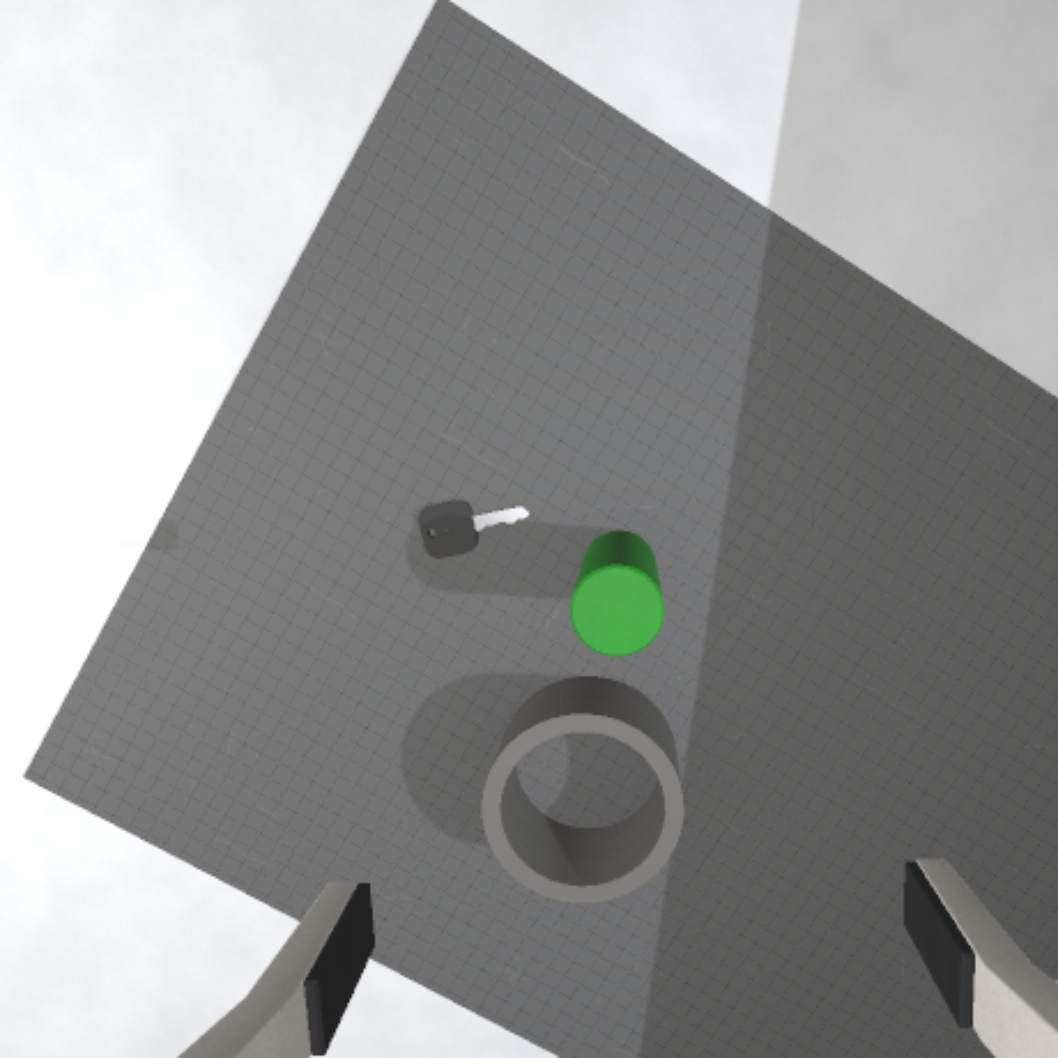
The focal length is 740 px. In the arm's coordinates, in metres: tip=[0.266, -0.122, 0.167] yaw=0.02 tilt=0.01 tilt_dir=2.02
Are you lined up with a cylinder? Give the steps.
Cylinder: pixel (617, 596)
Going straight down, the gripper lands at: (632, 631)
Gap right in the image ≈ -0.006 m
Gap up in the image ≈ 0.014 m
Image right, in the arm's axes = (cos(yaw), sin(yaw)) = (cos(0.02), sin(0.02)) = (1.000, 0.020)
Image up, in the arm's axes = (-sin(yaw), cos(yaw)) = (-0.020, 1.000)
Move = gap right × image right + gap up × image up = -0.006 × (1.000, 0.020) + 0.014 × (-0.020, 1.000) = (-0.006, 0.014) m
Goal = tip + move = (0.266, -0.122) + (-0.006, 0.014) = (0.260, -0.108) m
Length of the move = √((-0.006)² + 0.014²) = 0.015 m
Lined up (within 0.02 m)? 0.015 < 0.02, so yes
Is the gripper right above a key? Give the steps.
Key: pixel (458, 525)
Going straight down, the gripper lands at: (632, 631)
Gap right in the image ≈ -0.085 m
Gap up in the image ≈ 0.033 m
Image right, in the arm's axes = (cos(yaw), sin(yaw)) = (cos(0.02), sin(0.02)) = (1.000, 0.020)
Image up, in the arm's axes = (-sin(yaw), cos(yaw)) = (-0.020, 1.000)
Move = gap right × image right + gap up × image up = -0.085 × (1.000, 0.020) + 0.033 × (-0.020, 1.000) = (-0.086, 0.031) m
Goal = tip + move = (0.266, -0.122) + (-0.086, 0.031) = (0.180, -0.091) m
Length of the move = √((-0.086)² + 0.031²) = 0.091 m
Lined up (within 0.02 m)? 0.091 ≥ 0.02, so no
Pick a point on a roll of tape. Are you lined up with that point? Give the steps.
Roll of tape: pixel (569, 847)
Going straight down, the gripper lands at: (632, 631)
Gap right in the image ≈ -0.037 m
Gap up in the image ≈ -0.132 m
Image right, in the arm's axes = (cos(yaw), sin(yaw)) = (cos(0.02), sin(0.02)) = (1.000, 0.020)
Image up, in the arm's axes = (-sin(yaw), cos(yaw)) = (-0.020, 1.000)
Move = gap right × image right + gap up × image up = -0.037 × (1.000, 0.020) + (-0.132) × (-0.020, 1.000) = (-0.034, -0.133) m
Goal = tip + move = (0.266, -0.122) + (-0.034, -0.133) = (0.232, -0.255) m
Length of the move = √((-0.034)² + (-0.133)²) = 0.137 m
Lined up (within 0.02 m)? 0.137 ≥ 0.02, so no
